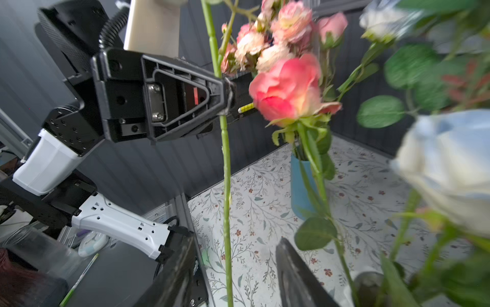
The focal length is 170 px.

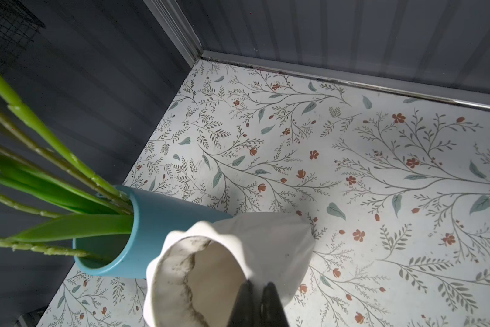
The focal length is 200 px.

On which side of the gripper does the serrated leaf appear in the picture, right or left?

right

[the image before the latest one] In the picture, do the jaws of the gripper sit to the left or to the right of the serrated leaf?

left

